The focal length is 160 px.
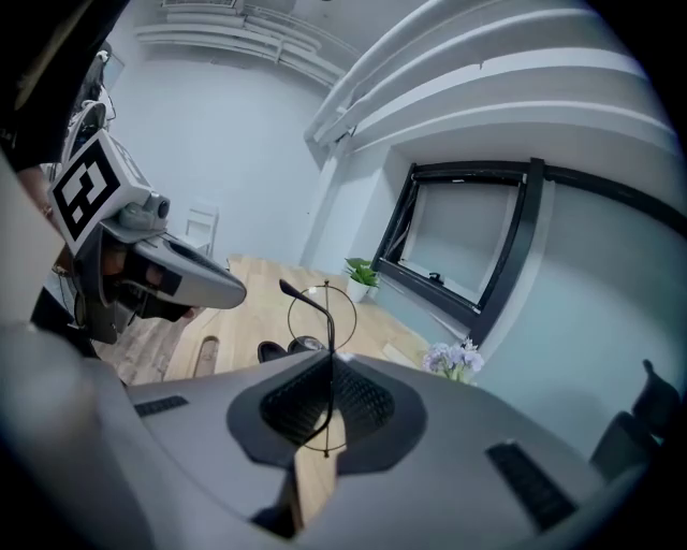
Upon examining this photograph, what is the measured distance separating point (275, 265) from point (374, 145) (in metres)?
1.38

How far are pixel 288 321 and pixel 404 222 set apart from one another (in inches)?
48.25

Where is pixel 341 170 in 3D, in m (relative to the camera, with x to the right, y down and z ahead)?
(0.037, -1.124, 1.607)

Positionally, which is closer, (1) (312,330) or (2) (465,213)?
(1) (312,330)

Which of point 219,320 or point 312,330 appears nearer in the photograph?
point 219,320

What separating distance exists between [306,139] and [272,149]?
427mm

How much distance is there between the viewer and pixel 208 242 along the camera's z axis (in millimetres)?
1596

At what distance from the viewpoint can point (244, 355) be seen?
0.28 metres

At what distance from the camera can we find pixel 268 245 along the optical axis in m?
1.90

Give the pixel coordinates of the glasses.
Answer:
(321,320)

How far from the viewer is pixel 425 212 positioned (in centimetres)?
117.9

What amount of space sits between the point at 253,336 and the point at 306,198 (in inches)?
73.14

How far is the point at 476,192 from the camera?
81.7 cm

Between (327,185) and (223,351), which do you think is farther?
(327,185)

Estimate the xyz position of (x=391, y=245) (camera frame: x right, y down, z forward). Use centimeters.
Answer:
(43.8, -22.4, 129.7)

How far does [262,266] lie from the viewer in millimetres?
736

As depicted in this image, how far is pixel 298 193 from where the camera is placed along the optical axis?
1804 millimetres

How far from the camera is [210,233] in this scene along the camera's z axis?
5.185 ft
